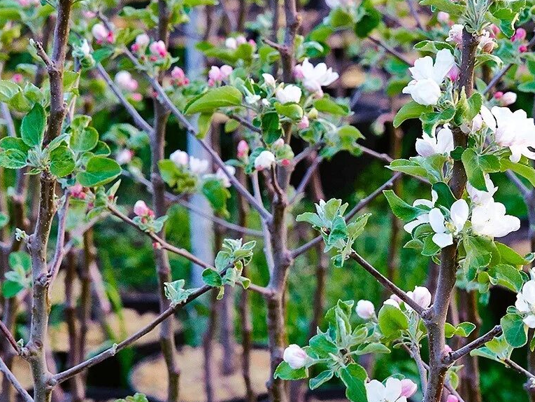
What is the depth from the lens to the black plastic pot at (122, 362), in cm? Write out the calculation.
Edges: (51, 342), (160, 341)
Physical span parallel to the image plane ≈ 29.5 cm
Span in the image = √((160 − 51)² + (342 − 341)²) = 109 px
Focal length ≈ 1590 px
Distance = focal length × physical span / span in the image = 1590 × 29.5 / 109 = 430.3 cm
